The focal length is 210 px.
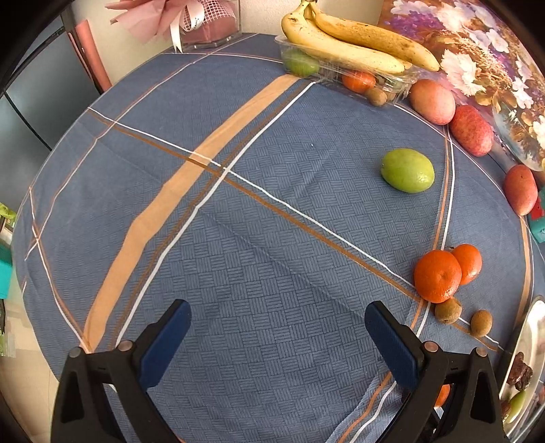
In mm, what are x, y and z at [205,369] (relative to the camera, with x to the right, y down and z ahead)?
(-48, 90, 119)

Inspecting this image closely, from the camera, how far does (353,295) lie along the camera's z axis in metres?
0.14

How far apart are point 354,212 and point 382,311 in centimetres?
8.8

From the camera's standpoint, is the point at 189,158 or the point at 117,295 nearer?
the point at 117,295

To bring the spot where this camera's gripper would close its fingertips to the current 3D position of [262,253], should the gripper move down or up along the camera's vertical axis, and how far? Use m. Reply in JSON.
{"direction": "up", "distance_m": 0.025}

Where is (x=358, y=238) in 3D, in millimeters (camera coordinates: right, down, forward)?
(62, -1, 150)

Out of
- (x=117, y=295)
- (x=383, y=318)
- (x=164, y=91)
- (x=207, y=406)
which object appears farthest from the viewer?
(x=164, y=91)

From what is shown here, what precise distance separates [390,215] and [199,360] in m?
0.18

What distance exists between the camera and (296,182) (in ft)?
0.54

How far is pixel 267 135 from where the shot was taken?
0.595 ft

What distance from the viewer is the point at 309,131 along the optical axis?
18.4 centimetres

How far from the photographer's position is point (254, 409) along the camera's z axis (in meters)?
0.11

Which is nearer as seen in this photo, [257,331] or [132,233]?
[257,331]

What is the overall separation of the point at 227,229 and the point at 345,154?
0.12 metres

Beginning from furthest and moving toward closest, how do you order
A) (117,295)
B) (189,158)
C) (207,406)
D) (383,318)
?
1. (189,158)
2. (117,295)
3. (207,406)
4. (383,318)

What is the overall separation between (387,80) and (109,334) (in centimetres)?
38.6

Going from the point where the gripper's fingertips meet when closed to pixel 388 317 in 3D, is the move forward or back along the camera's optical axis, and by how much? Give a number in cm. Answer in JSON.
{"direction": "back", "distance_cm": 4.6}

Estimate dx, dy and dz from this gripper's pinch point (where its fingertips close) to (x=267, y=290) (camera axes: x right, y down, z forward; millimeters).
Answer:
(-6, 0, 7)

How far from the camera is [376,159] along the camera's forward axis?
174 millimetres

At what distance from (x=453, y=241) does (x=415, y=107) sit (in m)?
0.20

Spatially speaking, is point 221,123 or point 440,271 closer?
point 440,271

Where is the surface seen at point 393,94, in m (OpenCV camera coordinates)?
(0.153, -0.189, 0.192)

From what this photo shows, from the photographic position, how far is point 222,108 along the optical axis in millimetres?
198

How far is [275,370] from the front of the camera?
0.12 metres

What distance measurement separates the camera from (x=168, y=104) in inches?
8.21

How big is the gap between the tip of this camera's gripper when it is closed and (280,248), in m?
0.03

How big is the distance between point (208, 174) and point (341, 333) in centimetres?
16.2
